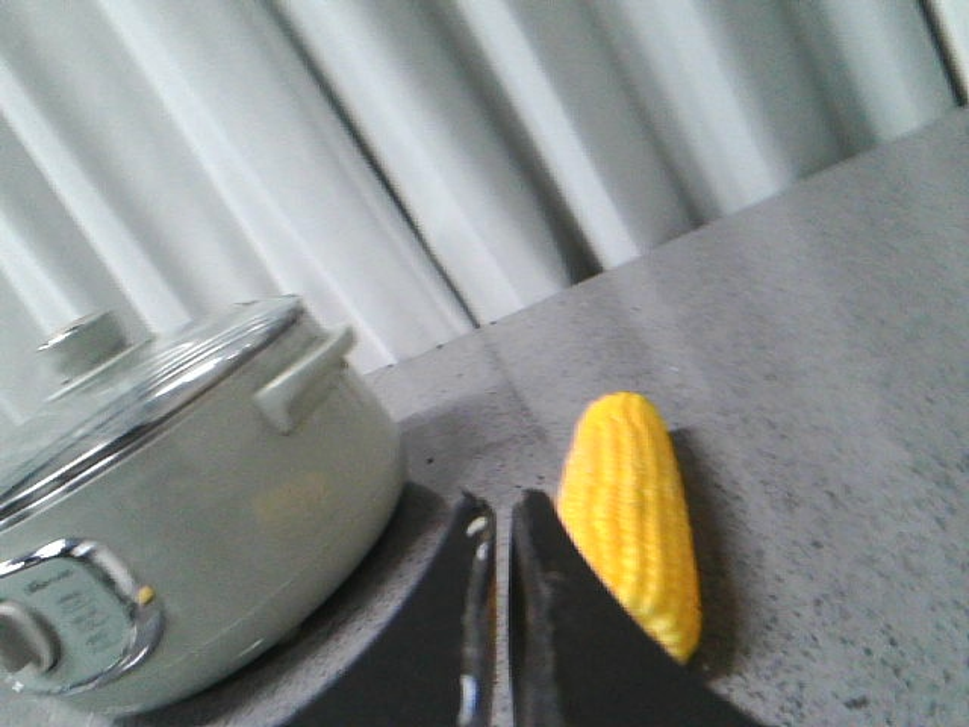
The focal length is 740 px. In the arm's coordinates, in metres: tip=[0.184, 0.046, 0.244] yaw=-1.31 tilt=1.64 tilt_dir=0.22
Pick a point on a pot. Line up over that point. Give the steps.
Pot: pixel (206, 477)
Where the gripper would land: below the image
Offset right in the image ≈ -0.163 m
Offset up in the image ≈ 0.224 m
Image right, in the arm's axes = (cos(yaw), sin(yaw)) = (cos(-1.31), sin(-1.31)) = (0.258, -0.966)
Image up, in the arm's axes = (-sin(yaw), cos(yaw)) = (0.966, 0.258)
Move = offset right · image right + offset up · image up = -0.163 · (0.258, -0.966) + 0.224 · (0.966, 0.258) = (0.174, 0.215) m
New position = tip + move = (0.184, 0.046) + (0.174, 0.215) = (0.358, 0.261) m
Distance to move = √(0.174² + 0.215²) = 0.277 m
Already lined up (within 0.02 m)? 0.277 ≥ 0.02, so no
